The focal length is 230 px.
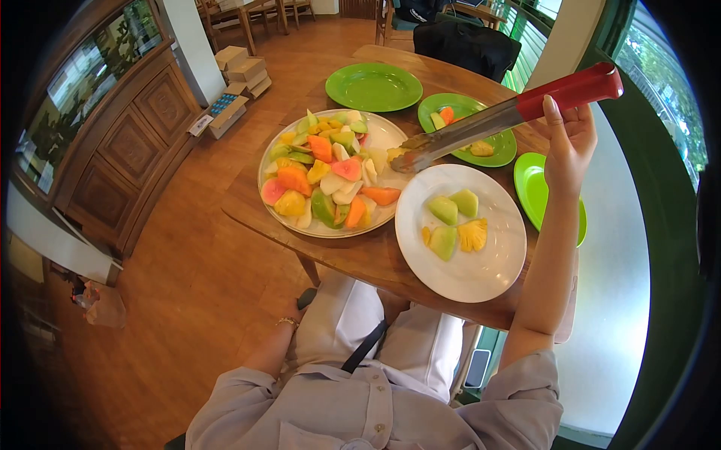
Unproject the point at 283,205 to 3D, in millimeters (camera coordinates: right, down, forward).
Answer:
(-109, -24, 310)

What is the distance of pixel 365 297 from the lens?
523 millimetres

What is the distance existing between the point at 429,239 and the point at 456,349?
0.35 m

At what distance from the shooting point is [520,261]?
0.935ft

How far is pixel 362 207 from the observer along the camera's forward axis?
0.991ft

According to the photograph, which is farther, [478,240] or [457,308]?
[478,240]

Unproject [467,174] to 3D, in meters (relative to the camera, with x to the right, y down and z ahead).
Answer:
(0.177, -0.081, 0.355)

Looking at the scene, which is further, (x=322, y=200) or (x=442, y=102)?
(x=442, y=102)

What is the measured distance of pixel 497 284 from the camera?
27.5cm

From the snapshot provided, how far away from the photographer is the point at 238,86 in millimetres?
1463

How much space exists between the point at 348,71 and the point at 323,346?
0.61m

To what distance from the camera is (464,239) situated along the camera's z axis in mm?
320

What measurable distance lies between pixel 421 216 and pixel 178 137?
188.0 centimetres

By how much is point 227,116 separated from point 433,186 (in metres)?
1.64

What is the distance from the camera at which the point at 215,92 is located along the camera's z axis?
151.6cm

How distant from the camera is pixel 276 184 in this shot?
0.33 metres

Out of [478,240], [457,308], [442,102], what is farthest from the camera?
[442,102]

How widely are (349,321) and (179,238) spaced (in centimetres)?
132.6

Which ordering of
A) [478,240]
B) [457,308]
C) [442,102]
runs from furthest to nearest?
[442,102] > [478,240] > [457,308]

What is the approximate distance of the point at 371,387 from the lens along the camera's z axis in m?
0.26

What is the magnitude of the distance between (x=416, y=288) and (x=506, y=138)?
37.4cm

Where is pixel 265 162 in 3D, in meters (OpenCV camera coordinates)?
(-0.163, -0.103, 0.358)
